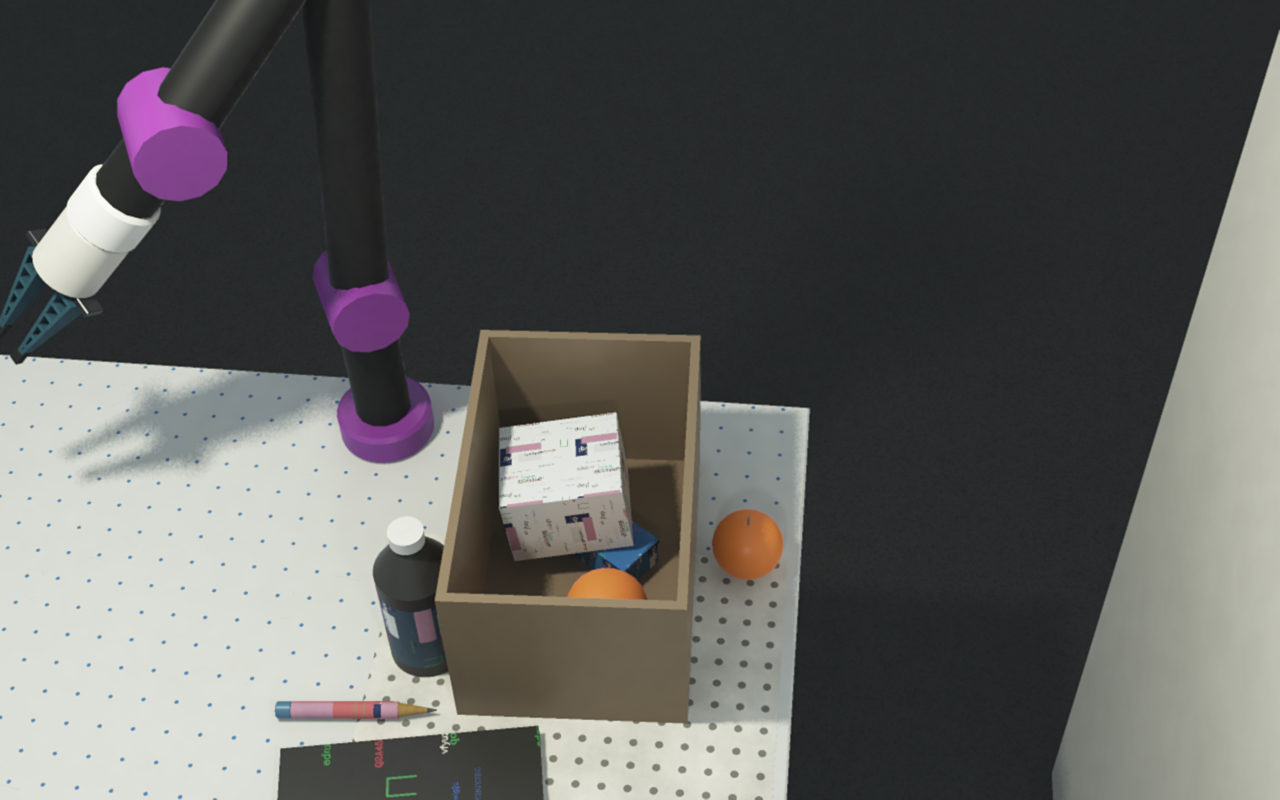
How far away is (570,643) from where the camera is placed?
1387 mm

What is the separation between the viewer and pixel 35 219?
9.701ft

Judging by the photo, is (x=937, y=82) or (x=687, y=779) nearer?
(x=687, y=779)

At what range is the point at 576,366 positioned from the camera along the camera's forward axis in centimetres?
157.0

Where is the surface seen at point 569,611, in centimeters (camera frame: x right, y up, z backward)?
(-5.6, -16.8, -135.3)

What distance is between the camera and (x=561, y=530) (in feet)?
4.993

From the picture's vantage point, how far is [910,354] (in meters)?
2.692

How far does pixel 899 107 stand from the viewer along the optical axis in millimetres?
3104

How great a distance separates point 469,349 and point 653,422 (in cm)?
114.2

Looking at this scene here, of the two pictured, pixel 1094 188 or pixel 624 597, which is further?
pixel 1094 188

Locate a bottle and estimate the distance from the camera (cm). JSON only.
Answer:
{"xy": [411, 598], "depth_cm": 141.9}

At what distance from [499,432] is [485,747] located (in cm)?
28.8

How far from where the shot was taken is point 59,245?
4.467ft

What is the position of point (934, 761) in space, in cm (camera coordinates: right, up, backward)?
(38.1, -46.8, -220.9)

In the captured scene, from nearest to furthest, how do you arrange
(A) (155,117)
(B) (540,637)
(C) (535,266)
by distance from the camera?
(A) (155,117) → (B) (540,637) → (C) (535,266)

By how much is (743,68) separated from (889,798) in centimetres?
152.4

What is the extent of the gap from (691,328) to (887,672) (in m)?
0.700

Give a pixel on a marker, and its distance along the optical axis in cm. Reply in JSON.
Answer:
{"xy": [346, 710], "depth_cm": 146.9}

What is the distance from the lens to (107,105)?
3164 mm
